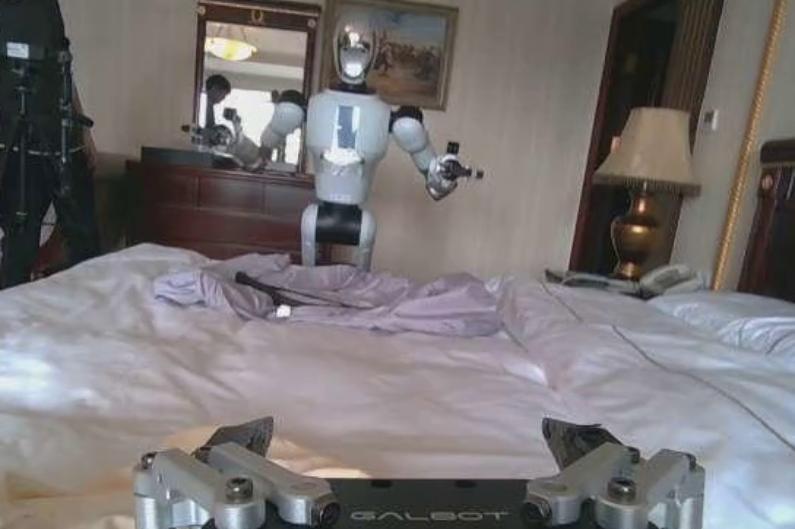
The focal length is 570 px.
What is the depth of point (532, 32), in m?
3.549
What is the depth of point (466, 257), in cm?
382.2
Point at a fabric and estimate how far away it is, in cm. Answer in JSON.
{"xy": [338, 294], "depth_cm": 137.2}
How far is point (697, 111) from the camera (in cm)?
252.0
